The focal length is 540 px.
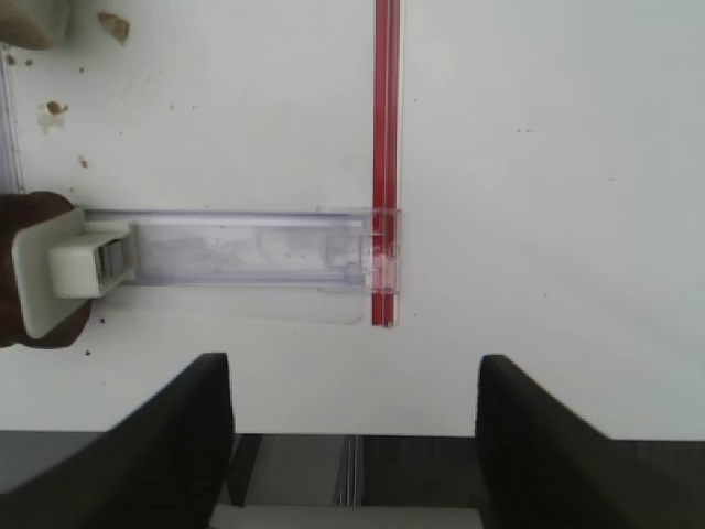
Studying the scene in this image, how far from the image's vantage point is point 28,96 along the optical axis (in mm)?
226

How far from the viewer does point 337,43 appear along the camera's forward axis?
22.0 cm

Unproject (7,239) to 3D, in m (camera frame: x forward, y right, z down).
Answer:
(0.187, -0.120, -0.003)

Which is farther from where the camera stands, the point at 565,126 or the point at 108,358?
the point at 108,358

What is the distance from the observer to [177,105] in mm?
227

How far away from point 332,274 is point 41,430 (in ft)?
0.53

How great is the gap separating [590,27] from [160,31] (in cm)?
17.4

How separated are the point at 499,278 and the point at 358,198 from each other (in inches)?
2.89

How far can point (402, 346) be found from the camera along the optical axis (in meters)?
0.25

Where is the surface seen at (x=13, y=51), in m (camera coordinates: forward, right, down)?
(0.222, -0.140, -0.081)

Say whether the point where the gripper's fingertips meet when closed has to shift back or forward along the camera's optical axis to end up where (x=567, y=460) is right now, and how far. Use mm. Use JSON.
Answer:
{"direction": "back", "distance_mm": 42}

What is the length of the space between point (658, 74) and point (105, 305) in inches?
10.20

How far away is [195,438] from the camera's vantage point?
0.10 metres

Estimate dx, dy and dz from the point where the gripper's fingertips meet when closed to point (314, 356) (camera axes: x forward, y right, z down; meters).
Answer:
(0.134, -0.019, 0.018)

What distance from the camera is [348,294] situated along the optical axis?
24.6cm

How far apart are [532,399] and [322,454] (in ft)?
0.80

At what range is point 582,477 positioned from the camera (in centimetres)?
7.2

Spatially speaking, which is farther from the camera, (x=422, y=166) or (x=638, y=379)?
(x=638, y=379)

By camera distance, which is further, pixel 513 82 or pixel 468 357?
pixel 468 357

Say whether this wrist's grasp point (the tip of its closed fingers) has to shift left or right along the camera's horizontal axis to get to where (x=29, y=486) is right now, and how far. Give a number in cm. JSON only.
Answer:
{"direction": "left", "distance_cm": 4.2}

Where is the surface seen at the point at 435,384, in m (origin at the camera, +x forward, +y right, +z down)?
(0.256, 0.038, 0.065)

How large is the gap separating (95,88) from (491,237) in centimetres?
18.0

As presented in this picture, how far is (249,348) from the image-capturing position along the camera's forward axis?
252 mm

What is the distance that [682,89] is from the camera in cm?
22.4

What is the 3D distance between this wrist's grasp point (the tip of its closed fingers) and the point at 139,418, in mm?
47
